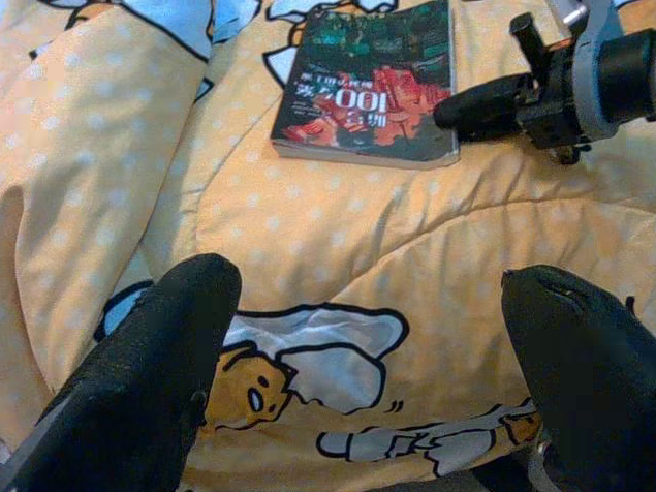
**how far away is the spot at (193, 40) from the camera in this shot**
36.4 cm

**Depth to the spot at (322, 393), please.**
36.5 cm

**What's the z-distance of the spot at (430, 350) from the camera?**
33.3 cm

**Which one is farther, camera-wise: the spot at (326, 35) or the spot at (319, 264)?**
the spot at (326, 35)

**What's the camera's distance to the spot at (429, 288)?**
30.3 cm

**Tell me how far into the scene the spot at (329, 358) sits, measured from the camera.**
32.8 cm

